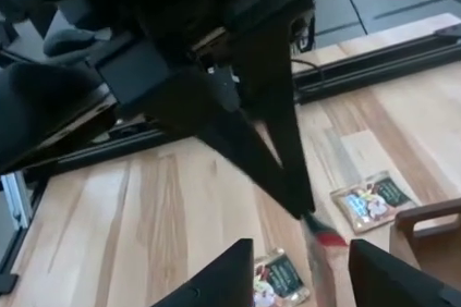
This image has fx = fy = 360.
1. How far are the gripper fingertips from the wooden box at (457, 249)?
0.266 metres
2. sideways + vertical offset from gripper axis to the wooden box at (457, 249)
0.159 metres right and 0.106 metres down
